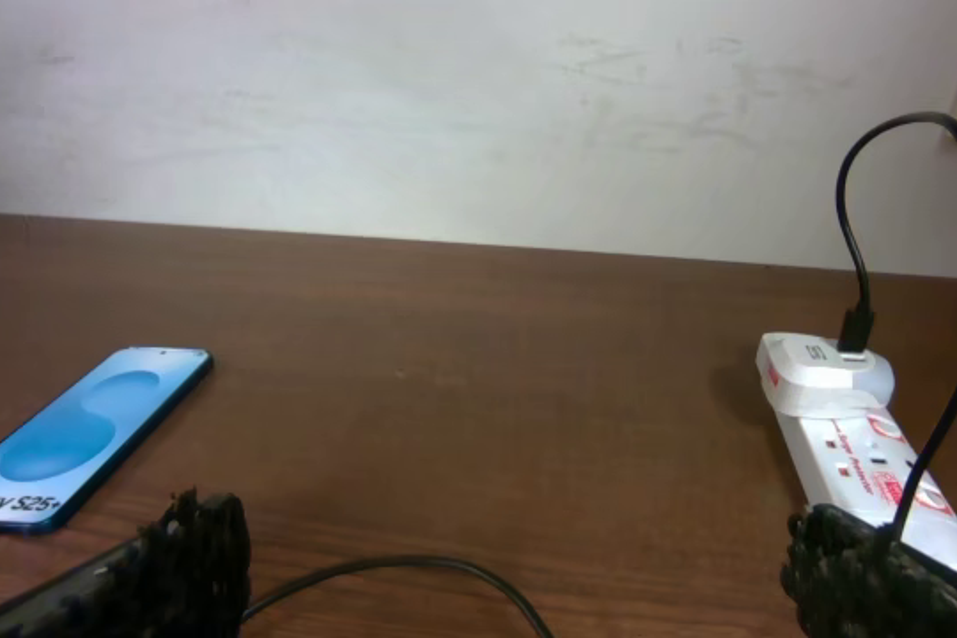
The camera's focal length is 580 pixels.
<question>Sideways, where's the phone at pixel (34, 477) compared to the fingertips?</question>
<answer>left 269 millimeters</answer>
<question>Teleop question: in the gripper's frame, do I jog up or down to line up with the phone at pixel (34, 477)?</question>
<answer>down</answer>
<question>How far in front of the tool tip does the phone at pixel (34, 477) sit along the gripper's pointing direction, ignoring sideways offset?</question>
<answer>171 millimeters</answer>
